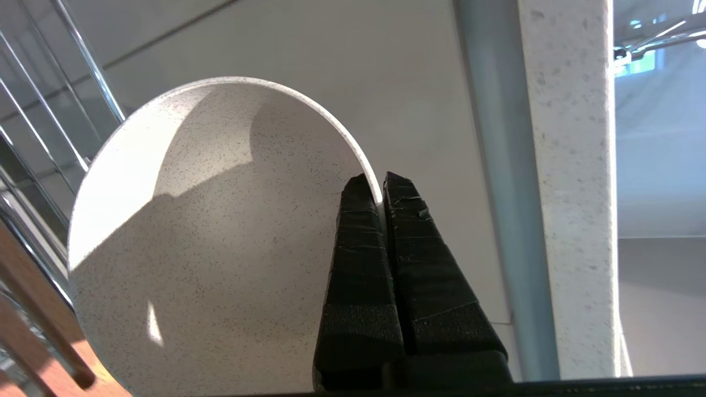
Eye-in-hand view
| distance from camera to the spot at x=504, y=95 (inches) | 8.1 |
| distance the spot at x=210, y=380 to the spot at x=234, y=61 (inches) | 8.8 |
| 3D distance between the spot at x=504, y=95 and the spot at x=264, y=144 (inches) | 5.5 |
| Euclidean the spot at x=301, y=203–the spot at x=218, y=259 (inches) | 2.1 |
